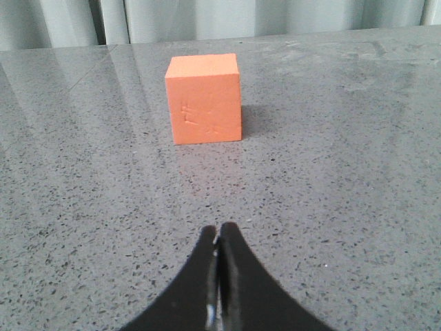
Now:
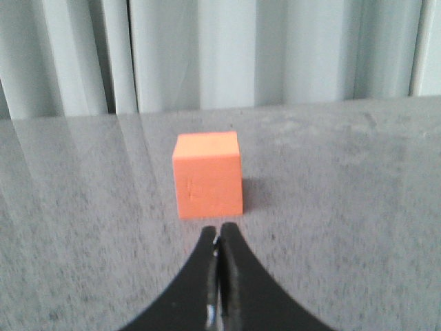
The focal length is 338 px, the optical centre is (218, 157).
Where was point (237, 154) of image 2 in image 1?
[236, 75]
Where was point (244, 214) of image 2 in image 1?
[242, 139]
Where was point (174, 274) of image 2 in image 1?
[170, 195]
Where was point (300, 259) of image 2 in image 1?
[301, 180]
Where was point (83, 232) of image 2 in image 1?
[74, 156]
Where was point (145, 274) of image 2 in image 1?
[139, 195]
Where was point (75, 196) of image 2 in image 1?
[65, 124]
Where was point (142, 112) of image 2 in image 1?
[134, 42]
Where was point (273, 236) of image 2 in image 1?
[272, 159]
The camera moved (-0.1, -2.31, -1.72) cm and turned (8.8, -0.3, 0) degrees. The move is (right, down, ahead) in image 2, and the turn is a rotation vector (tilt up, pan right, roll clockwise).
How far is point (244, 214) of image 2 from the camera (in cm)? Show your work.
In image 1: (242, 139)
Lens distortion: small
With the camera's turn undone = (242, 139) rotated by (-8.8, 0.3, 0) degrees = (244, 191)
Parallax in y = 191 - 214 = -23 px
Pixels from centre = 191 - 157 = 34 px
Depth = (focal length * move down - pixels from centre * move ahead) / parallax = (338 * (-2.31) - 34 * (-1.72)) / (-23) = (-780.78 - (-58.48)) / (-23) = -722.3 / (-23) = 31.4 cm
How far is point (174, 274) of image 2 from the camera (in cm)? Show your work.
In image 1: (170, 195)
Lens distortion: small
With the camera's turn undone = (170, 195) rotated by (-8.8, 0.3, 0) degrees = (170, 249)
Parallax in y = 249 - 274 = -25 px
Pixels from centre = 249 - 157 = 92 px
Depth = (focal length * move down - pixels from centre * move ahead) / parallax = (338 * (-2.31) - 92 * (-1.72)) / (-25) = (-780.78 - (-158.24)) / (-25) = -622.54 / (-25) = 24.9 cm
